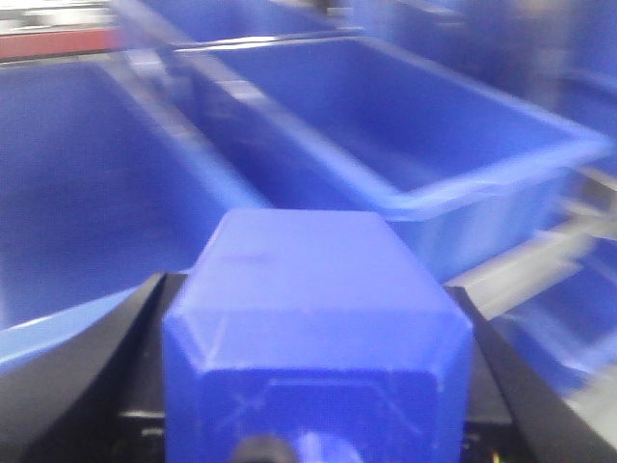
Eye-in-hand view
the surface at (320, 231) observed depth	0.107 meters.
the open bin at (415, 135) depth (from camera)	0.795 meters.
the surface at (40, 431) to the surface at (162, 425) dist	0.021 meters.
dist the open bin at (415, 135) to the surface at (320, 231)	0.726 meters.
